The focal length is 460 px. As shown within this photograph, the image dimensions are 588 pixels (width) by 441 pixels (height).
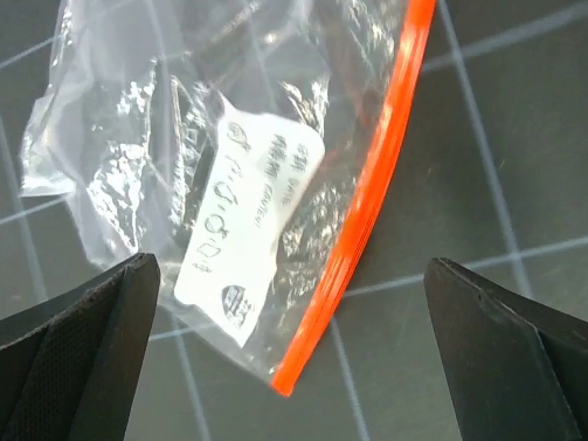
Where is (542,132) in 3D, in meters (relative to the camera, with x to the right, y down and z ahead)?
(0.125, -0.044, 0.227)

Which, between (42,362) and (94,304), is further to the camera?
(94,304)

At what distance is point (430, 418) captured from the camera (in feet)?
0.83

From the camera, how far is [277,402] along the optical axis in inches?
11.12

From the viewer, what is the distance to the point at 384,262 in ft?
0.84

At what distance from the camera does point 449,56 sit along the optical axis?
0.24 m

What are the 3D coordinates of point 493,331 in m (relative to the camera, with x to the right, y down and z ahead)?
(0.043, 0.024, 0.097)

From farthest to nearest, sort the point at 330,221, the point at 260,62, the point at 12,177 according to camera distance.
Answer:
the point at 12,177, the point at 330,221, the point at 260,62

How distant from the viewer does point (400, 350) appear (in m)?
0.26

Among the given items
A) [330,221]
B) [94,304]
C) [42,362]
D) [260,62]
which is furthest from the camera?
[330,221]

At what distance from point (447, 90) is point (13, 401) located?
0.23m

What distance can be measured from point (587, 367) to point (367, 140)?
7.24 inches

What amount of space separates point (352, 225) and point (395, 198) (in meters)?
0.04

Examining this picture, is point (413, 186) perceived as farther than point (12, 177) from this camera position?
No

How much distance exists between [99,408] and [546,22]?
250 mm

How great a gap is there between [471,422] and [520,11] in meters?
0.21

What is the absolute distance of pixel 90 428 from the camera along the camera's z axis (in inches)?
3.90

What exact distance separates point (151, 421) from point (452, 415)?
19.6 cm

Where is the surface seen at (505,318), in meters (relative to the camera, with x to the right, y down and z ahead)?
(0.043, 0.020, 0.092)

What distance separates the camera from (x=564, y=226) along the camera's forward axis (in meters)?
0.23

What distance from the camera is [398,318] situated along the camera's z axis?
10.07 inches

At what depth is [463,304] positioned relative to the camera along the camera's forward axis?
114 mm

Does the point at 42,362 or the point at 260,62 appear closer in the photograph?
the point at 42,362
